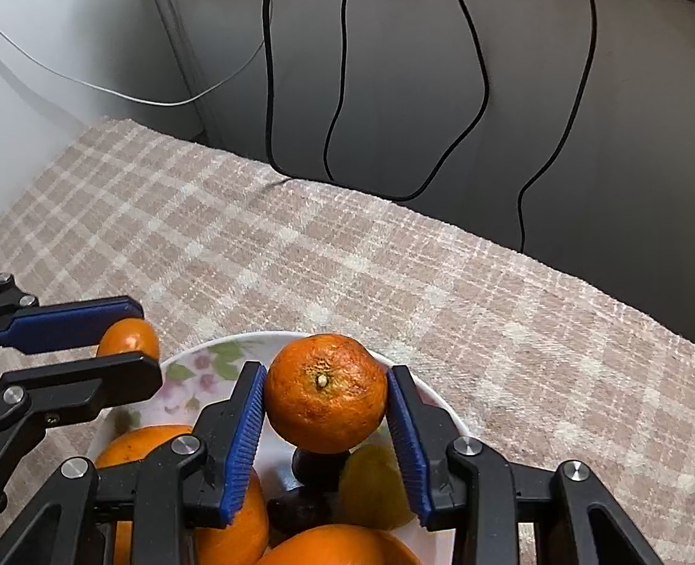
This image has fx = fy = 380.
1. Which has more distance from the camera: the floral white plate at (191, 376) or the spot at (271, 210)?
spot at (271, 210)
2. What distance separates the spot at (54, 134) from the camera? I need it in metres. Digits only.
0.332
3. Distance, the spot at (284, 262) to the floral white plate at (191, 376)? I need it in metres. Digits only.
0.092
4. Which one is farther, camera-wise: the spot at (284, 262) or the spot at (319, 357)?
spot at (284, 262)
